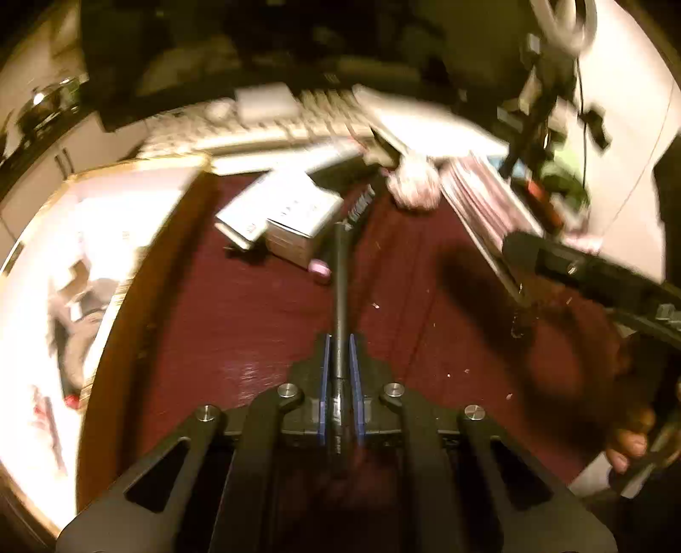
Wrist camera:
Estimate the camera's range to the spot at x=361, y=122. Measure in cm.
28.5
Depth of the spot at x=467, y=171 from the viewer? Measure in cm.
12.8
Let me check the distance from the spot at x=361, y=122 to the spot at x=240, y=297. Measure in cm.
25.9
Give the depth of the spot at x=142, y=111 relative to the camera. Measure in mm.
241
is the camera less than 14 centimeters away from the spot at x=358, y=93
No.
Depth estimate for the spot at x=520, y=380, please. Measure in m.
0.140
